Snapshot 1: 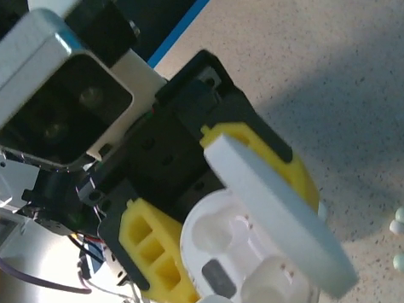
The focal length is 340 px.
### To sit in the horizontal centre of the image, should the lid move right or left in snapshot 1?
Left.

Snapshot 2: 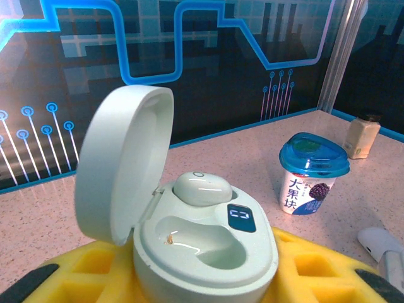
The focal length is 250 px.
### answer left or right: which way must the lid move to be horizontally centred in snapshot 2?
Right.

